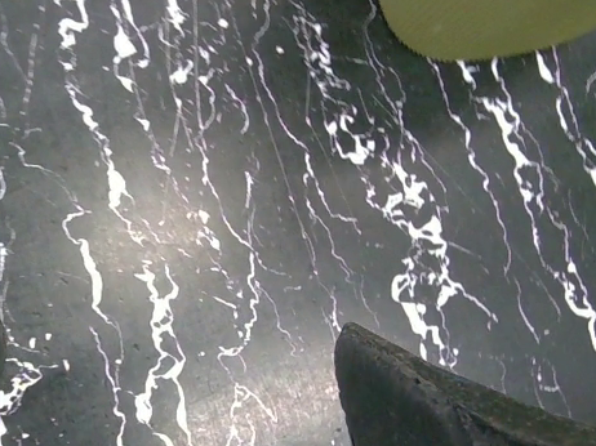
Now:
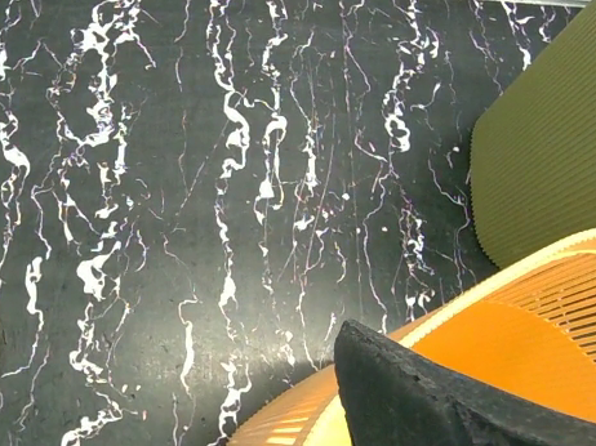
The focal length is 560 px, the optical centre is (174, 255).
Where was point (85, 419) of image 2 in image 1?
[1, 394]
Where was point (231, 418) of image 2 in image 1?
[167, 332]
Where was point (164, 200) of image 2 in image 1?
[1, 100]
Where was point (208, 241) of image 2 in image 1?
[73, 134]
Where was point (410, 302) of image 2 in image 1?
[332, 129]
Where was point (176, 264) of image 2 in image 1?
[43, 176]
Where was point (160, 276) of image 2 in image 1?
[29, 197]
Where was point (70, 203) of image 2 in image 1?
out of view
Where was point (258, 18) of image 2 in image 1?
out of view
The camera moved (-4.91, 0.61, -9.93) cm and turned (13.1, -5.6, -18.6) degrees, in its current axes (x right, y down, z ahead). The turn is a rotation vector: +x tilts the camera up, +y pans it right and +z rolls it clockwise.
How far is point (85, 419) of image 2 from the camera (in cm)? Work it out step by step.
Same point in image 1: (1, 394)
Lens distortion: small
Corrected for the turn = (1, 394) rotated by (-13.1, 5.6, 18.6) degrees = (-9, 473)
Disparity in x = -9 - 85 = -94 px
Pixels from centre = -9 - 174 = -183 px
Depth = (focal length * move right - pixels from centre * move ahead) / disparity = (560 * (-4.91) - (-183) * (-9.93)) / (-94) = (-2749.6 - 1817.19) / (-94) = -4566.79 / (-94) = 48.6 cm
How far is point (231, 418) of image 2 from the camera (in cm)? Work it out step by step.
Same point in image 1: (167, 332)
Lens distortion: small
Corrected for the turn = (167, 332) rotated by (-13.1, 5.6, 18.6) degrees = (175, 469)
Disparity in x = 175 - 231 = -56 px
Pixels from centre = 175 - 174 = 1 px
Depth = (focal length * move right - pixels from centre * move ahead) / disparity = (560 * (-4.91) - 1 * (-9.93)) / (-56) = (-2749.6 - (-9.93)) / (-56) = -2739.67 / (-56) = 48.9 cm
